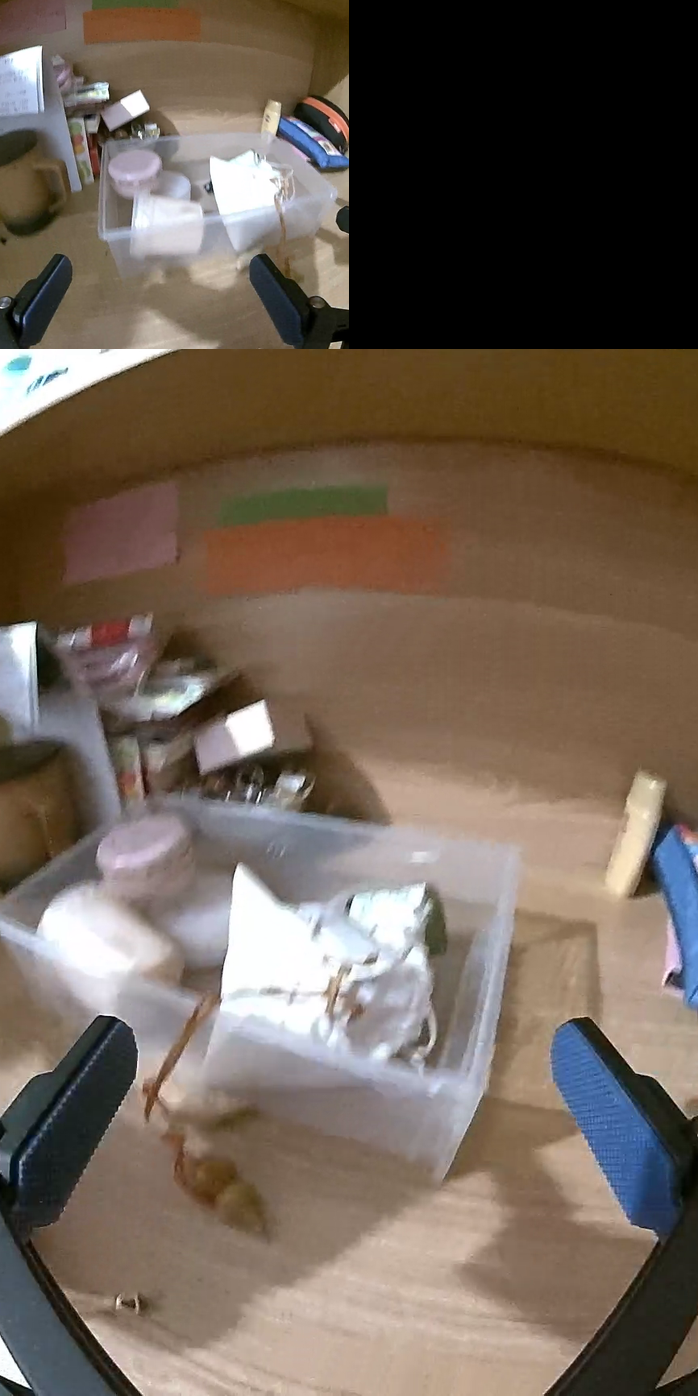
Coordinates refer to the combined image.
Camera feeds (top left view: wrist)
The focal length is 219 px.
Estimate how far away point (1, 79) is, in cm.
16.0
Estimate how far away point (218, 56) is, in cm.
35.0
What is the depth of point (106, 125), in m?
0.325
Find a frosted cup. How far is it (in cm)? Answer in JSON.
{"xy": [167, 226], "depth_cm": 16.6}
